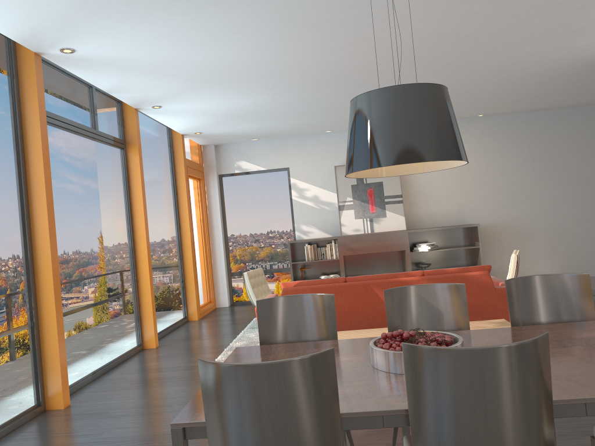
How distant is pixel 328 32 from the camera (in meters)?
4.73

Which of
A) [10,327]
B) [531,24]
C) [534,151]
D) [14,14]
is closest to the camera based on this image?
[14,14]

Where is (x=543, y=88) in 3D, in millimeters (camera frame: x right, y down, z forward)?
(3733, -1972, 7816)

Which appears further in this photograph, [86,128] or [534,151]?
[534,151]

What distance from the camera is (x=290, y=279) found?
10038 mm

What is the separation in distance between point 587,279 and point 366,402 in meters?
1.79

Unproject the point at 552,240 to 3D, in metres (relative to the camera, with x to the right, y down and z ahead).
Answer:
(4.72, 0.41, 9.54)

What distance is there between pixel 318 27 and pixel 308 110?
3.19 metres

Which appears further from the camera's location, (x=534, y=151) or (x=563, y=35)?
(x=534, y=151)

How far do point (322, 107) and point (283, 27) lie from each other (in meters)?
3.25

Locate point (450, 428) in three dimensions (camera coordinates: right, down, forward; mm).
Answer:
(483, 666, 1631)

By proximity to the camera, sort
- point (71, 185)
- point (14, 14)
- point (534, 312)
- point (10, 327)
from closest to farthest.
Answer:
point (534, 312) → point (14, 14) → point (10, 327) → point (71, 185)

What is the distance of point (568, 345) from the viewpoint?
2.42 m

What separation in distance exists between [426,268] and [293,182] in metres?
2.96

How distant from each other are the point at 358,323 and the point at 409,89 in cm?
332

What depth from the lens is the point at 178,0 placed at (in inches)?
151

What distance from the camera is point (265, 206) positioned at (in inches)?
397

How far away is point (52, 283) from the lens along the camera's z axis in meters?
4.51

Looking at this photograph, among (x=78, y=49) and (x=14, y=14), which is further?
(x=78, y=49)

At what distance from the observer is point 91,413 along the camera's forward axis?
14.1 ft

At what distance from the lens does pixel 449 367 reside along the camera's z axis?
5.25 ft

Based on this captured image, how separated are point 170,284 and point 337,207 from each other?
354 centimetres

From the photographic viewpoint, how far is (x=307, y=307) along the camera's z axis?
10.5 ft
